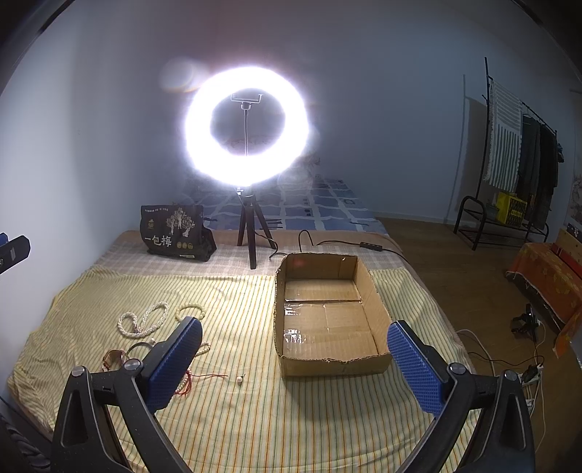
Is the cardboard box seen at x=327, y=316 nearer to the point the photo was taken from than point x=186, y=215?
yes

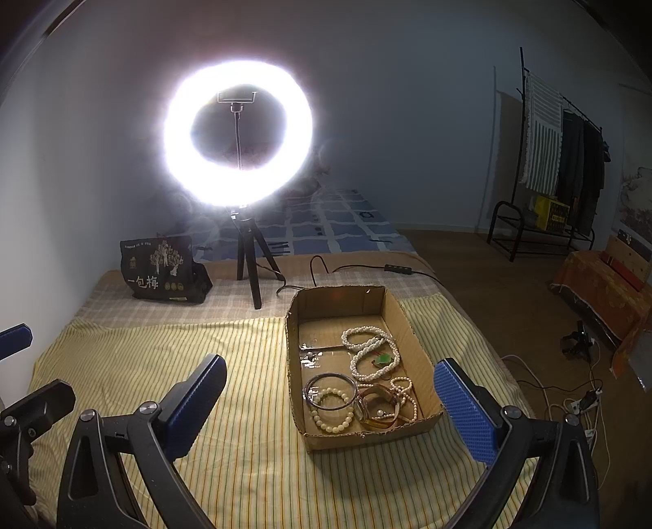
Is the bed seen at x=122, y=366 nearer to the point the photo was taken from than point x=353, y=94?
yes

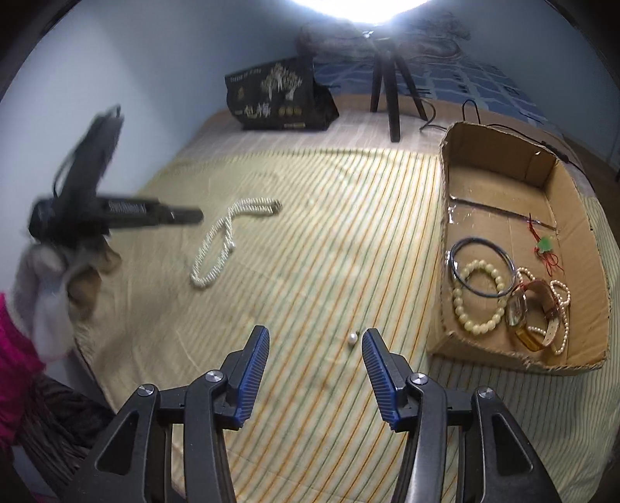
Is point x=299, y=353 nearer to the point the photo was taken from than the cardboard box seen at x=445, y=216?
no

